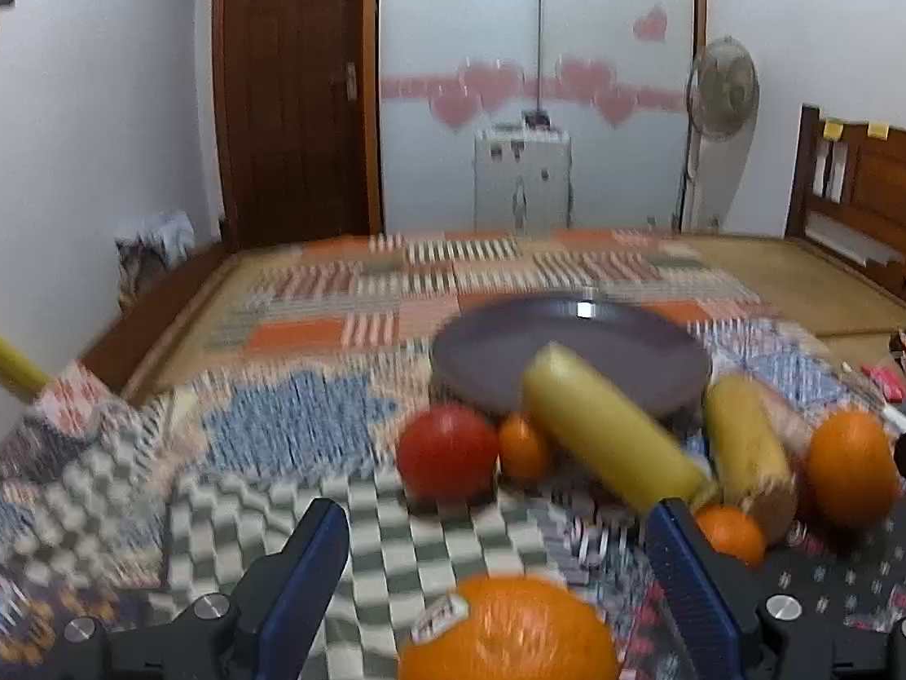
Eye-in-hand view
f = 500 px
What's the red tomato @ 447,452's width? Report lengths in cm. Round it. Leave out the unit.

5

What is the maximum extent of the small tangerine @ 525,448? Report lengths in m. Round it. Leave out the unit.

0.04

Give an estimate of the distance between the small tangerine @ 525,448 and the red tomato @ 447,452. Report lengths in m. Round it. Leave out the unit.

0.04

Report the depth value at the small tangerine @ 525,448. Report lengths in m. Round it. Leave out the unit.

0.24

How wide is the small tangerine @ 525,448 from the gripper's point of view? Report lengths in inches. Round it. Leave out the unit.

1

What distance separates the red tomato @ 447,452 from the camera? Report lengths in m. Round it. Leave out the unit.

0.23

